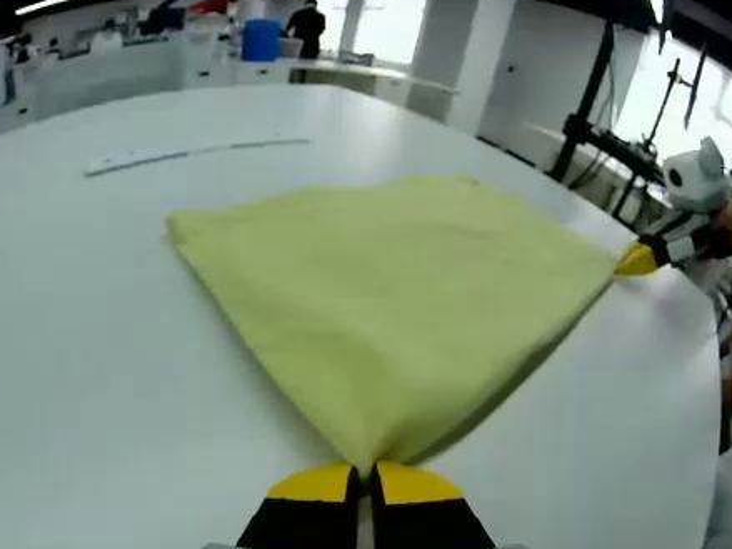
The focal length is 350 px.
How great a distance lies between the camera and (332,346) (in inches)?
6.01

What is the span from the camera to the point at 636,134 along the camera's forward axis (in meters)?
3.140

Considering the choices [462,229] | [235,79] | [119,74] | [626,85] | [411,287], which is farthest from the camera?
[626,85]

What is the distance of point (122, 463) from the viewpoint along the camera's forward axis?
9.6 cm

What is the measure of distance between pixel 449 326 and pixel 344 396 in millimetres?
76

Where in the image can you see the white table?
(14, 372)

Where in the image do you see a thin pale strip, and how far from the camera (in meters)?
(197,152), 0.361 meters

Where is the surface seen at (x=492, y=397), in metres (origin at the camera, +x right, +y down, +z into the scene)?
(0.063, 0.059, 0.159)

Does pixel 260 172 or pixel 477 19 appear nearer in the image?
pixel 260 172

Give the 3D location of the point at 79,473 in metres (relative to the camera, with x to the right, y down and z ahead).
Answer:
(-0.111, 0.072, 0.085)

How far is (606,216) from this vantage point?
1.755ft

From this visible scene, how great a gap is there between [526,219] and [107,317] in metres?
0.386

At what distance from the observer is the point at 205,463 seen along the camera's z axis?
0.352 ft

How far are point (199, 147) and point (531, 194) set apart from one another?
1.488ft

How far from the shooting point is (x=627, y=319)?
25.6cm

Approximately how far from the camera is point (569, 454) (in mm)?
137

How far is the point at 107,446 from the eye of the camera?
0.324 ft

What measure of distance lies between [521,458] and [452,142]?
23.89 inches

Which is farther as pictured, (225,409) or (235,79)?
(235,79)

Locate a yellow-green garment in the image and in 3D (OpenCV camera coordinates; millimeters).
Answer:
(389, 281), at (14, 4, 208)
